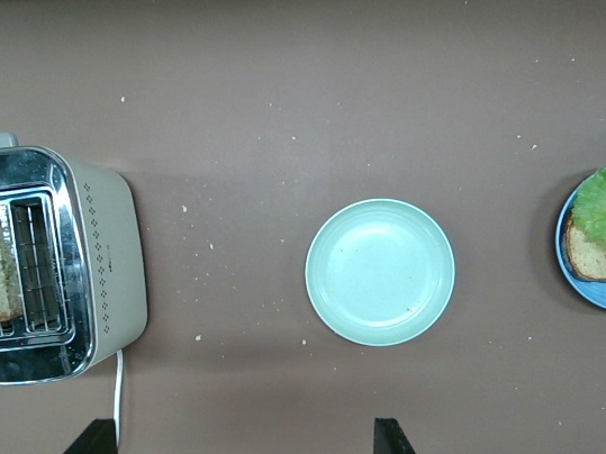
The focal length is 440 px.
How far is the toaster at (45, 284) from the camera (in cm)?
45.3
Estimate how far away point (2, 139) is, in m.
0.49
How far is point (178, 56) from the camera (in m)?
0.60
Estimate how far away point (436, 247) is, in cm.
58.4
